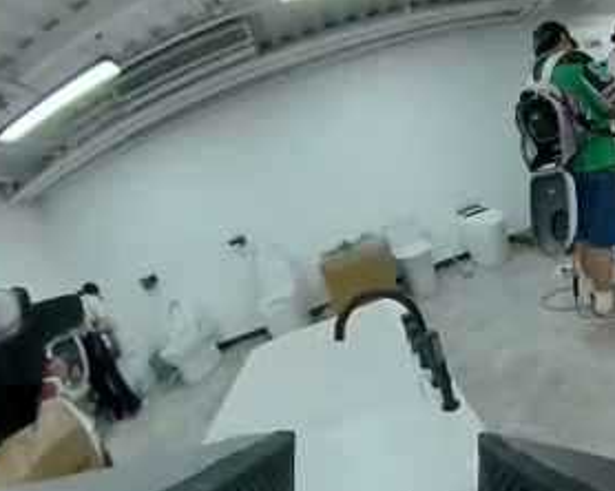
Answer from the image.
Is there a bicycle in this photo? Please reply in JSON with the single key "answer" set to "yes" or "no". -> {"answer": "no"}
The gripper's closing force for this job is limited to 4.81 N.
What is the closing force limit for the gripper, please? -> 4.81 N
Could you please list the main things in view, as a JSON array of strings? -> ["faucet", "white sink or basin", "toilets", "urinal", "cardboard boxes", "people", "backpack", "ceiling light", "gripper jaws"]
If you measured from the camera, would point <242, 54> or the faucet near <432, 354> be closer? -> The faucet near <432, 354>.
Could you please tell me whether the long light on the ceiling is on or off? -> The long ceiling light is on.
